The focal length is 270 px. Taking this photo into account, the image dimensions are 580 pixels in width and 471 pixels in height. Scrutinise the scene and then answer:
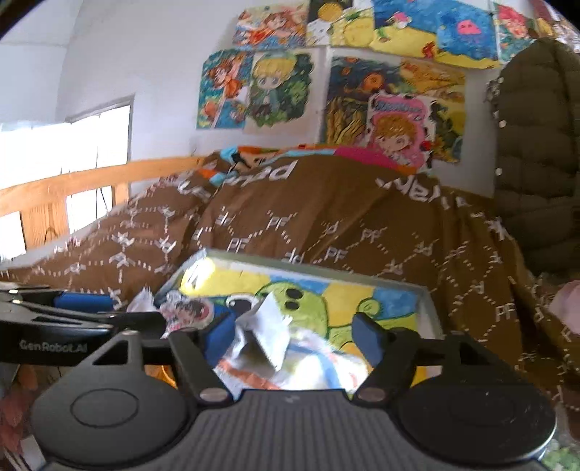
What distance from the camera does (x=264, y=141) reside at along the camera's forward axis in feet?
3.26

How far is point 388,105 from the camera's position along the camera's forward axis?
2.669 feet

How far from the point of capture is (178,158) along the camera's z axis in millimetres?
759

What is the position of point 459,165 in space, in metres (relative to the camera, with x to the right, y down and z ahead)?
(0.600, -0.314, 0.808)

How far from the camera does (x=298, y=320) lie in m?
0.35

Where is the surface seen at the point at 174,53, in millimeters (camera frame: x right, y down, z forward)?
(-594, -986, 962)

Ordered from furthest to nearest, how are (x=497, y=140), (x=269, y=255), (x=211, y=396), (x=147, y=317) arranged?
1. (x=497, y=140)
2. (x=269, y=255)
3. (x=147, y=317)
4. (x=211, y=396)

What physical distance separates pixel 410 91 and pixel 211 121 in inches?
32.22

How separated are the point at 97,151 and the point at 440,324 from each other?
6.389 feet

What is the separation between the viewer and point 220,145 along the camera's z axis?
3.453 feet

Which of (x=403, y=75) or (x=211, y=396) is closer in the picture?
(x=211, y=396)

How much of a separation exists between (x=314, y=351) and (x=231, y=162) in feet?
2.50

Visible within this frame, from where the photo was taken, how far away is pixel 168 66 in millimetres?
993

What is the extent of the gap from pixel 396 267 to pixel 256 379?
30.4 cm

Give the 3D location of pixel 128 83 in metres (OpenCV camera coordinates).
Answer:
(-0.935, -0.955, 1.082)

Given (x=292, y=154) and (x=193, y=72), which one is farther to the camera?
(x=193, y=72)

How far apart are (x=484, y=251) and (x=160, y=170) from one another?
820mm

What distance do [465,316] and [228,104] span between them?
110.1cm

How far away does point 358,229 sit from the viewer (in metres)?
0.46

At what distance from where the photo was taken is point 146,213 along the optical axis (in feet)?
1.62

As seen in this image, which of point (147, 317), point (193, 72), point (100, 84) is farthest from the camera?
point (100, 84)

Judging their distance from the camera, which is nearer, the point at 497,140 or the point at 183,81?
the point at 497,140

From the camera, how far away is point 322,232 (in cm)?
45.9
